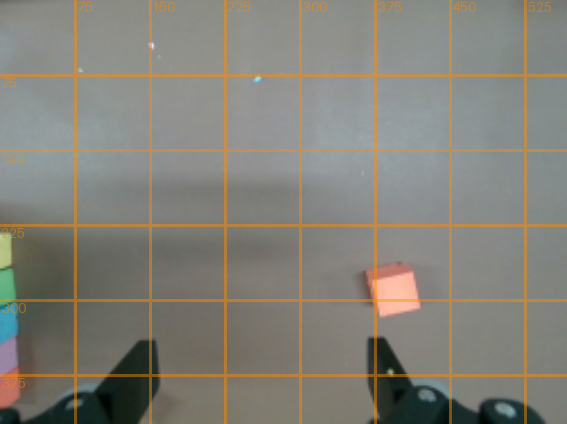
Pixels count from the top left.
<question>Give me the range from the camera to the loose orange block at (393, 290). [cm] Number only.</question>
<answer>52.6</answer>
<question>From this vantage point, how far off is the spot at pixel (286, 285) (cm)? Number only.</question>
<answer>59.9</answer>
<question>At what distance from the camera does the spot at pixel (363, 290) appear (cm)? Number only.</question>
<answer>59.0</answer>
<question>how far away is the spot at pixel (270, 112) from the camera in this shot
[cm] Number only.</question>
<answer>56.4</answer>
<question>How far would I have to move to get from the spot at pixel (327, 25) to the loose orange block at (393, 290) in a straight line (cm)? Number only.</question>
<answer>41.1</answer>
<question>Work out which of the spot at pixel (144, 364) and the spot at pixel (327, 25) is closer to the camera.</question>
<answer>spot at pixel (144, 364)</answer>
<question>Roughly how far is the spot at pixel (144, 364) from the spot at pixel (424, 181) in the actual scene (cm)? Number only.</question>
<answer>51.6</answer>
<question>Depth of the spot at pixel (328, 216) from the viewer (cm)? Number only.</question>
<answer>57.8</answer>
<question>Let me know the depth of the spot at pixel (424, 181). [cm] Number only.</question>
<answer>55.9</answer>
